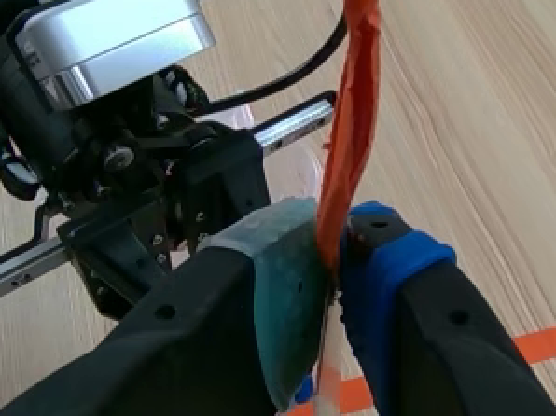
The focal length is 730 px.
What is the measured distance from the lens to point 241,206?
10.56 inches

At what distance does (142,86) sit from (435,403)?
19.1 cm

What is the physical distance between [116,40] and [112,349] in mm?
153

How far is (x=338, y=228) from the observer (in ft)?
0.363

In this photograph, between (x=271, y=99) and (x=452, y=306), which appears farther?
(x=271, y=99)

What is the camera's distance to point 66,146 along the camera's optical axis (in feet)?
0.826

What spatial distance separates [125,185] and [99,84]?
0.045 m

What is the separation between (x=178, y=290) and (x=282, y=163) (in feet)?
1.463

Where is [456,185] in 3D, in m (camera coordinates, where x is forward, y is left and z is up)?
(0.528, -0.131, 0.017)

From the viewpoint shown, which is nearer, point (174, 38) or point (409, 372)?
point (409, 372)

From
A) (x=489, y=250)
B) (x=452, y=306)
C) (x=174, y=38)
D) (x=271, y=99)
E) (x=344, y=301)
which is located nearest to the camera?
(x=452, y=306)

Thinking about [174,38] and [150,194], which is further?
[150,194]

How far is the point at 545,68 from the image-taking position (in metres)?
0.612

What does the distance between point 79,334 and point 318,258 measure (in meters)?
0.365

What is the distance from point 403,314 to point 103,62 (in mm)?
152

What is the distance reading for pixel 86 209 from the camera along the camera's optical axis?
25.9 centimetres

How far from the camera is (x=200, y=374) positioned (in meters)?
0.089

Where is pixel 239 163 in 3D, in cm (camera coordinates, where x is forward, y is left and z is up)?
(26.2, 1.2, 1.6)

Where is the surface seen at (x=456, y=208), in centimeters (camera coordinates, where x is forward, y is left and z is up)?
(51.5, -12.8, 0.0)

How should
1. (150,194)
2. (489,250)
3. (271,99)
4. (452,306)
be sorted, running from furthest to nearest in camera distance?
(271,99) > (489,250) > (150,194) > (452,306)

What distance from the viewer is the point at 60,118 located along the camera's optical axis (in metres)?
0.250

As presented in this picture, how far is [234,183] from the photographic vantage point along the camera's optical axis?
0.264 meters

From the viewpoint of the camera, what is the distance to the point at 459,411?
71 millimetres
